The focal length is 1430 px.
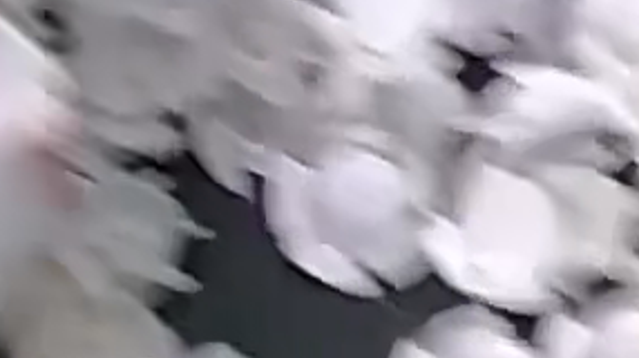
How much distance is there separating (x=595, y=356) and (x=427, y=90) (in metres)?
0.084

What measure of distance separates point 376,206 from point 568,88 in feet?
0.193

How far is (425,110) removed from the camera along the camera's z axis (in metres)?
0.396

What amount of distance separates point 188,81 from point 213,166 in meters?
0.024

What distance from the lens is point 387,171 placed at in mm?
378

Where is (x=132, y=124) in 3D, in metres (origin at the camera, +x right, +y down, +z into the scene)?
(-0.049, -0.015, 0.376)

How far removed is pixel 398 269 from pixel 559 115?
5.9cm

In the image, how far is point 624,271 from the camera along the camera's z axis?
1.239 feet

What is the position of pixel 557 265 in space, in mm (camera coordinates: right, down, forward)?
(63, 23, 382)

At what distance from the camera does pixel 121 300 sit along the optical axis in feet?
1.187

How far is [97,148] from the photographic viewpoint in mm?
375

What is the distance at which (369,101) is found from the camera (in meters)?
0.393

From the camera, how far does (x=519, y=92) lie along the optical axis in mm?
378

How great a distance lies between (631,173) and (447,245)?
5.9 cm

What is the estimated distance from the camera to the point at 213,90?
1.271 ft

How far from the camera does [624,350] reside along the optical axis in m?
0.370

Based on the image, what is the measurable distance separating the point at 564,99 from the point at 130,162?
4.54 inches

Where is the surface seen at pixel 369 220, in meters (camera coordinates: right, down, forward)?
(0.013, 0.011, 0.379)
